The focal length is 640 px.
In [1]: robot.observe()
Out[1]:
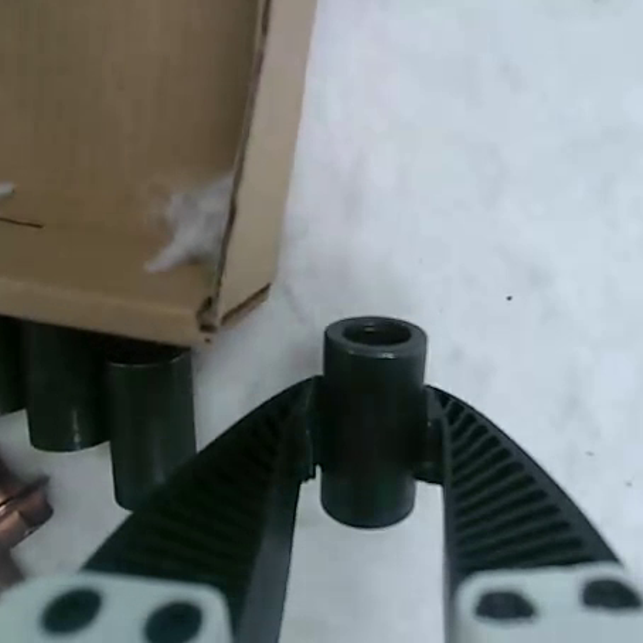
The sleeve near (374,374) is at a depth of 109 mm.
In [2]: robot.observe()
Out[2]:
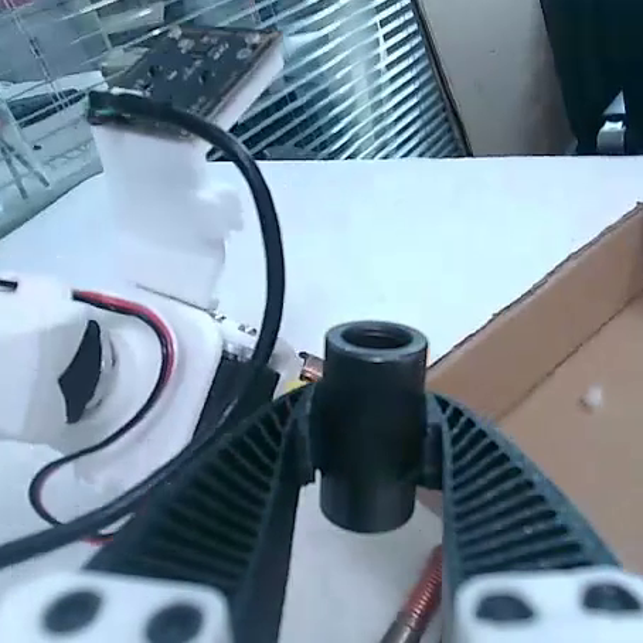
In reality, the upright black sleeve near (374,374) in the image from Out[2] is 23 mm wide.
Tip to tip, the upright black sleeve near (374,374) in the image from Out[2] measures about 39 mm.
